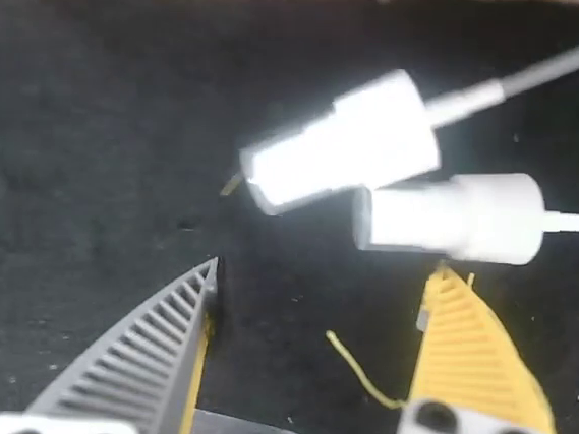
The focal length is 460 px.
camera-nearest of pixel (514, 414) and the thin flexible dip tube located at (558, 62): Pixel (514, 414)
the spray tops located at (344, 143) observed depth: 4.4 inches
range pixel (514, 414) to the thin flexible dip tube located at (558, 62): 3.5 inches
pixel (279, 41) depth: 4.6 inches
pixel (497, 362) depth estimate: 3.7 inches
